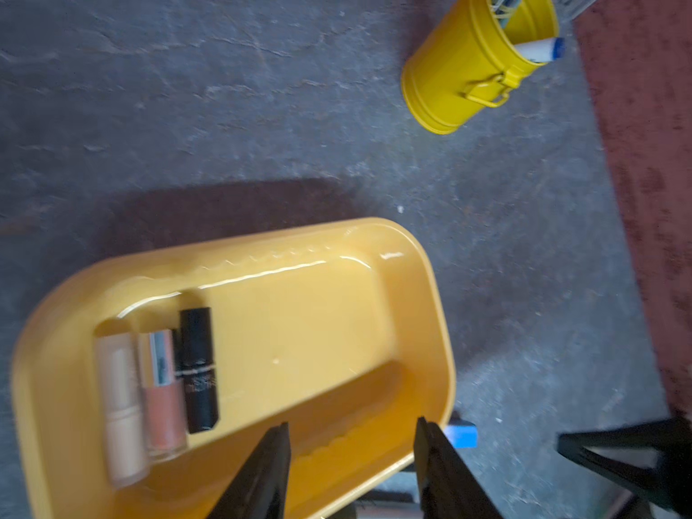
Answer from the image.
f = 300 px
1. Please tell me how far I should go up or down in the gripper frame to center on the beige matte lipstick tube at column 127, row 457. Give it in cm.
down by 8.8 cm
2. gripper has to go right for the beige matte lipstick tube at column 127, row 457? Answer yes or no.
no
3. From the camera, how far is the beige matte lipstick tube at column 127, row 457 (cm)?
~18.0 cm
